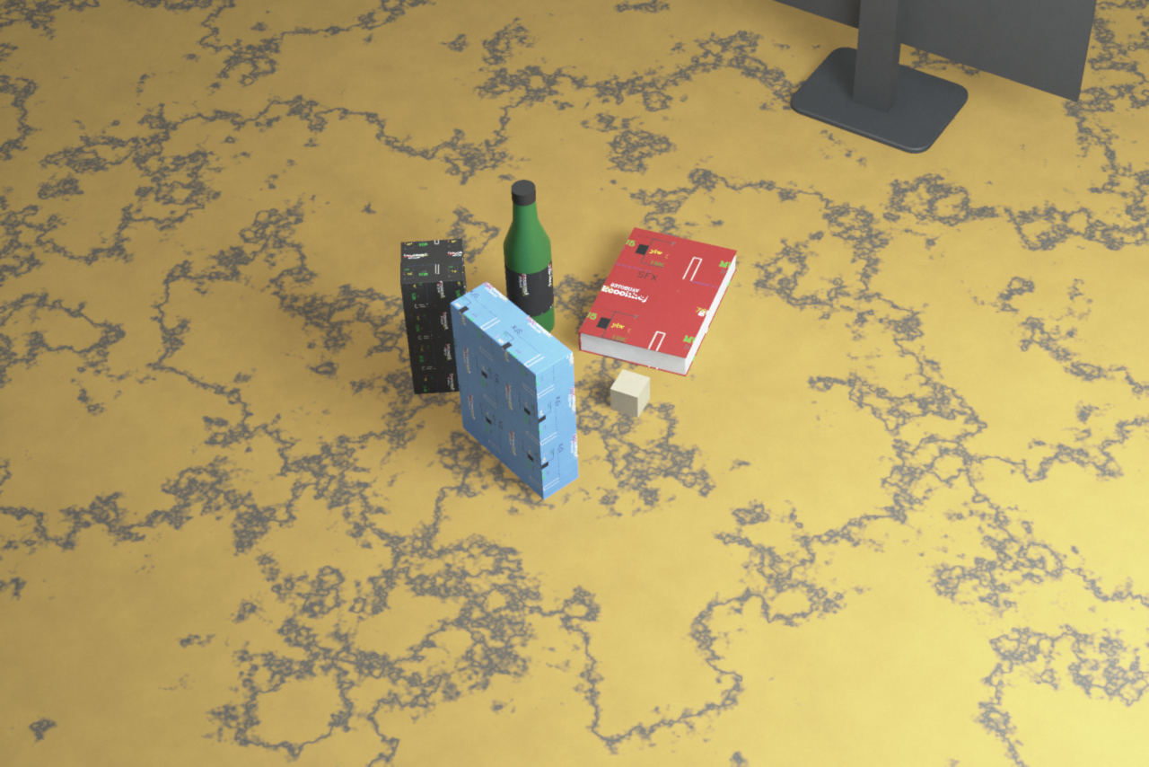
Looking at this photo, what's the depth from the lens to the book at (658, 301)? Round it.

266 cm

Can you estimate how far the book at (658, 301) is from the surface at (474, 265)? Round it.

27 cm

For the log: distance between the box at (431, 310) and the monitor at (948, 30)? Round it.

86 cm

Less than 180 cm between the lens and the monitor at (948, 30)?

no

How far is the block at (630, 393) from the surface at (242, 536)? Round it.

50 cm

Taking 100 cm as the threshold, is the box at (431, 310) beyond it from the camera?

yes

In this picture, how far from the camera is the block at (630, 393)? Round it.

254 cm

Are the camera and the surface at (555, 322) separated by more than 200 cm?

yes

